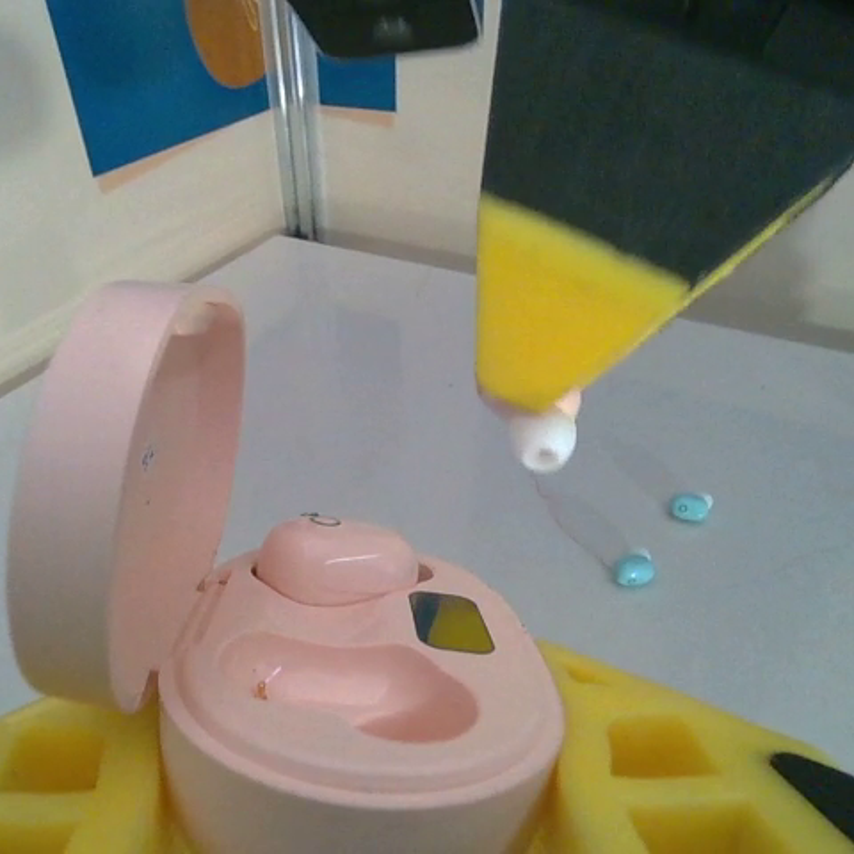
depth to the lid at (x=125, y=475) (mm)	51
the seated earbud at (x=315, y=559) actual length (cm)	2.0
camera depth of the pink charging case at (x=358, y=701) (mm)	65
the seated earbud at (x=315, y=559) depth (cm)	8.4
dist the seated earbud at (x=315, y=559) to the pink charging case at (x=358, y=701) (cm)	2.2
